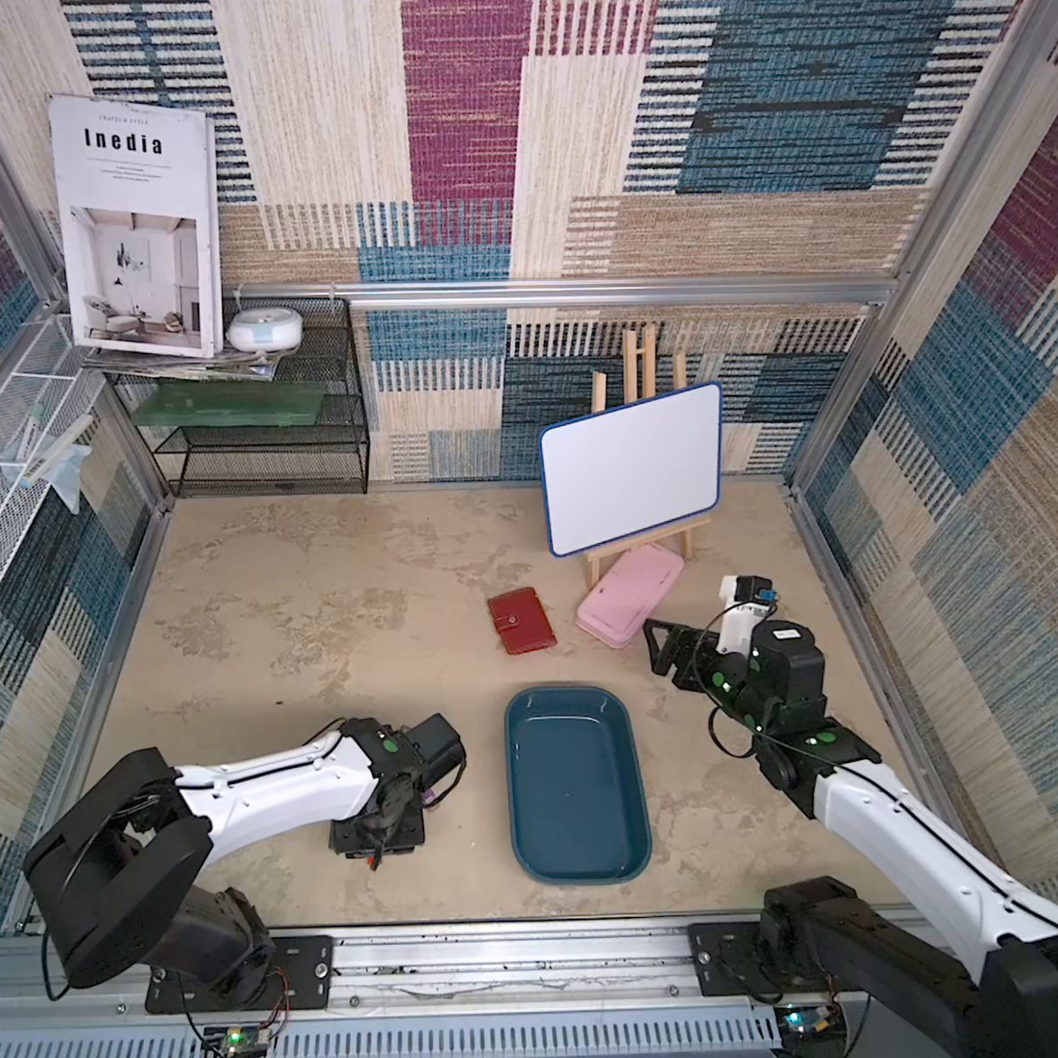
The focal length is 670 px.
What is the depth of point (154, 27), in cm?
71.9
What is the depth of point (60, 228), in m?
0.792
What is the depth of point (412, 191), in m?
0.864
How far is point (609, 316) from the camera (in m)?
1.019
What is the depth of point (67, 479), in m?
0.790
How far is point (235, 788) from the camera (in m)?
0.497
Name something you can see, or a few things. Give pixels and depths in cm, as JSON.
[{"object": "white round device", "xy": [250, 330], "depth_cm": 86.9}, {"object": "red leather wallet", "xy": [525, 624], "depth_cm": 103.1}, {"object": "Inedia magazine", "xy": [145, 272], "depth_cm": 81.0}, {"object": "green board on shelf", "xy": [167, 403], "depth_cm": 101.8}, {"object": "black wire shelf", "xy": [327, 458], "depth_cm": 121.6}, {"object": "blue framed whiteboard", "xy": [645, 467], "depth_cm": 95.4}]
